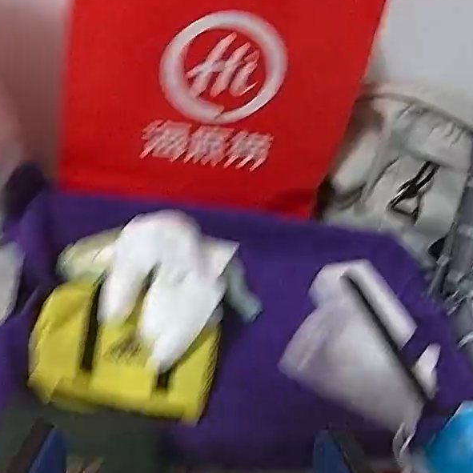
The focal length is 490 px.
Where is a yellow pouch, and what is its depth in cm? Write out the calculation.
Location: (84, 359)
Endpoints: (31, 335), (215, 362)
Apparent span = sqrt((215 - 31)^2 + (362 - 335)^2) = 186 px
True span: about 11.0 cm
Depth = focal length * true span / apparent span = 490 * 11.0 / 186 = 29.0 cm
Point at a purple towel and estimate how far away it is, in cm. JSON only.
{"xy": [262, 421], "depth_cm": 28.2}
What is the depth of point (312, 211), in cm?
43.3
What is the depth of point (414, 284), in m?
0.40
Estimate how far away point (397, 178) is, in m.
0.42
